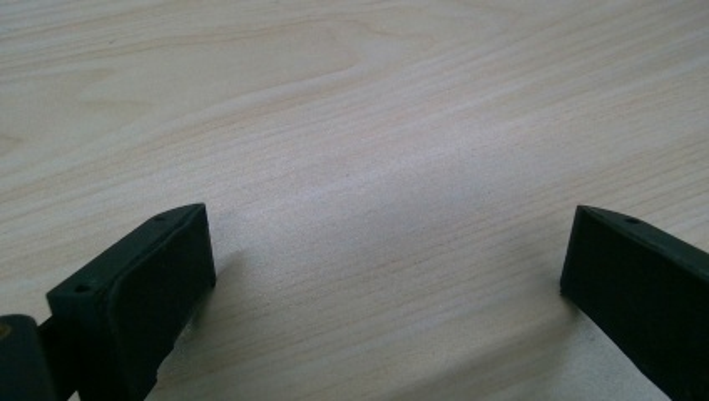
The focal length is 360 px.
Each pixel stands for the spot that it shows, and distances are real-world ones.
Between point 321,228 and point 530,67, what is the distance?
3.85 inches

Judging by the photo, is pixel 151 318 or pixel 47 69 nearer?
pixel 151 318

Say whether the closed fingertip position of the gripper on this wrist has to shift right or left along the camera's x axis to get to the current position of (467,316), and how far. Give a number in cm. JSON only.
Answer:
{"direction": "right", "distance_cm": 2.1}

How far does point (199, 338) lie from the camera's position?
9.5cm

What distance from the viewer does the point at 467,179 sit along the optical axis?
0.114 m

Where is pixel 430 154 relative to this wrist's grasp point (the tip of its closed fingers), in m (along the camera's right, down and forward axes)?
(0.015, -0.022, 0.004)

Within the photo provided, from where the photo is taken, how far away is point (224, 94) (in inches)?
5.07

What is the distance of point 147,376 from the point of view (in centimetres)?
6.4

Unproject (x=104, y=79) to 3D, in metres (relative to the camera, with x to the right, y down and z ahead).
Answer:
(-0.092, -0.045, 0.132)

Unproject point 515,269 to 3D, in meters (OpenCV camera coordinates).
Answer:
(0.046, 0.020, 0.102)

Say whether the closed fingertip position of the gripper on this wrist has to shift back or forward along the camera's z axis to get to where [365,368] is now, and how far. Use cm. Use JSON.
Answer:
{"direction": "back", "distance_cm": 2.1}

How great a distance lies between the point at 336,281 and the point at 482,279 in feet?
0.133

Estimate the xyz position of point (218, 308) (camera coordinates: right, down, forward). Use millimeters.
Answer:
(-37, 29, 99)

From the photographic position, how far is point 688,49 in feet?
0.450

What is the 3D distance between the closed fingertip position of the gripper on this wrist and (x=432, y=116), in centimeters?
4.2

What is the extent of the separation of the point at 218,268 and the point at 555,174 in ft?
0.351

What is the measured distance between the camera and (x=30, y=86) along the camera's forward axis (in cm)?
13.1

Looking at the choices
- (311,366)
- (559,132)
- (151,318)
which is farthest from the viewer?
(559,132)

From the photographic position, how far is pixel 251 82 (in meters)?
0.131

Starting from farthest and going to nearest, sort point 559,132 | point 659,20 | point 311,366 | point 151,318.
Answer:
point 659,20, point 559,132, point 311,366, point 151,318

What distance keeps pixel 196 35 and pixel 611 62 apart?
15.8cm

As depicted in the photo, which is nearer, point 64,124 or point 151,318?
point 151,318

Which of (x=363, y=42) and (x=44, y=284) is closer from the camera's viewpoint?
(x=44, y=284)

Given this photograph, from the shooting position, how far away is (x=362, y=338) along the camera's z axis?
0.312ft

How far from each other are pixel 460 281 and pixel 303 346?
0.046 m

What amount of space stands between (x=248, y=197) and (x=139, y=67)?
71 mm

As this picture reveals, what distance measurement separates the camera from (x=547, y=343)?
0.094 m
